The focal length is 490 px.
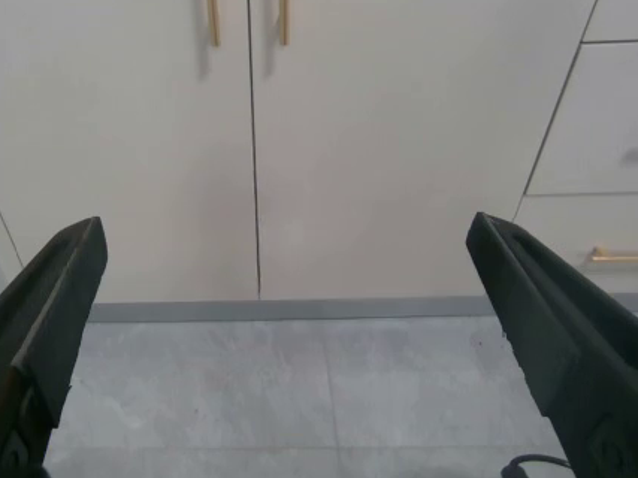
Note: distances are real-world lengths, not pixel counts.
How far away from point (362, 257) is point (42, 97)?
55.0 centimetres

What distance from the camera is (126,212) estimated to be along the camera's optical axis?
731 mm

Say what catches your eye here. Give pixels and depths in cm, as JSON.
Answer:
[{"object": "double cabinet doors", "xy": [248, 129], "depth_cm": 67.2}]

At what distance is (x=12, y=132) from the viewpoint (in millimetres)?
621

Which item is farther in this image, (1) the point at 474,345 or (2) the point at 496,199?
(1) the point at 474,345

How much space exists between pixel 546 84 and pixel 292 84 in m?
0.335

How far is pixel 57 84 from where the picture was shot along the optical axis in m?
0.593

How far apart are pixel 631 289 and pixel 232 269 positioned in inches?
29.63

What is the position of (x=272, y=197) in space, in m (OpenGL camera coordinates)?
(-0.074, 0.063, -0.751)

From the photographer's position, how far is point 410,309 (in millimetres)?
1019

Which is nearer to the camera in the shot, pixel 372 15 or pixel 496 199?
pixel 372 15

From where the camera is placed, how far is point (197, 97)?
633mm

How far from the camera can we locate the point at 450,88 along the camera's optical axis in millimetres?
669

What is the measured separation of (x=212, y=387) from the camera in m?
0.863

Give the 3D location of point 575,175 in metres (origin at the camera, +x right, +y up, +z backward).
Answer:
(0.387, 0.095, -0.789)

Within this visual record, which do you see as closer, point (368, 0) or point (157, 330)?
point (368, 0)

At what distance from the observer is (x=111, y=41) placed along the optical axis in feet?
1.874

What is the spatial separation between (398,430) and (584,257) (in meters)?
0.451
